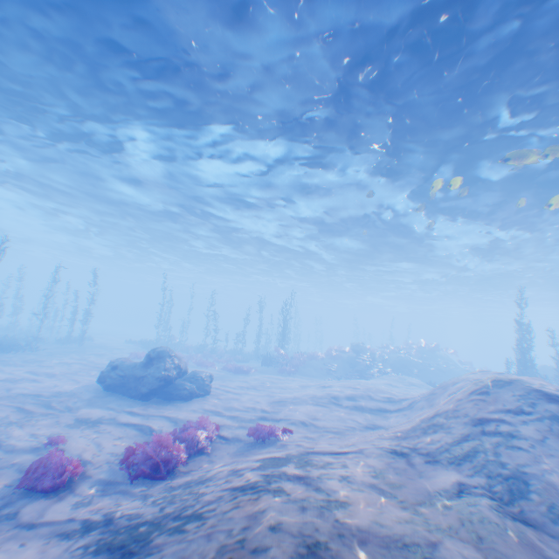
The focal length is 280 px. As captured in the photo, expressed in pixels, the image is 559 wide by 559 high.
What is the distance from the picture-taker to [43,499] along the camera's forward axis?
5398 mm

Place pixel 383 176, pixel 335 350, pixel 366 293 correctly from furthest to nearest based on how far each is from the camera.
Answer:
pixel 366 293 > pixel 335 350 > pixel 383 176

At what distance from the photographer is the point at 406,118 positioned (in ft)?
36.9

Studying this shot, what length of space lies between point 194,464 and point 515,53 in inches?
583

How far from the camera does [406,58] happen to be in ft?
29.3

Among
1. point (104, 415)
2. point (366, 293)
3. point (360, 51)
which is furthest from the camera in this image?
point (366, 293)

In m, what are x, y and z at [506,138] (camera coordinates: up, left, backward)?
(5.89, -9.47, -11.67)

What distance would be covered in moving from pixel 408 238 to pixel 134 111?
21.3m

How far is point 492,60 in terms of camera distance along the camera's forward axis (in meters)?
8.67

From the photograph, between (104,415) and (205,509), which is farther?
(104,415)

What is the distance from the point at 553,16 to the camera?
7.38m

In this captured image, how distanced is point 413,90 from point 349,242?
1696cm

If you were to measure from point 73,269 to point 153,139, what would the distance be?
2867 inches

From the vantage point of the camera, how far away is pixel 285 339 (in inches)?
1196

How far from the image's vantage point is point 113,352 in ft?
83.9

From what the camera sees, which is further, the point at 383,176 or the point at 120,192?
the point at 120,192

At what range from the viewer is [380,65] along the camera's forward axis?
9.26 meters

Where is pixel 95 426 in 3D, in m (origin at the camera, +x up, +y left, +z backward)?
(-4.78, 5.97, -9.08)

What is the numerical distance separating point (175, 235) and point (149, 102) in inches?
789

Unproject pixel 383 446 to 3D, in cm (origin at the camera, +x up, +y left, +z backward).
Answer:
(-355, -222, -593)

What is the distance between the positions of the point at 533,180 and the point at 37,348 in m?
34.2

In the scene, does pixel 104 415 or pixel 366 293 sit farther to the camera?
pixel 366 293

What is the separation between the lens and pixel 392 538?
290 centimetres
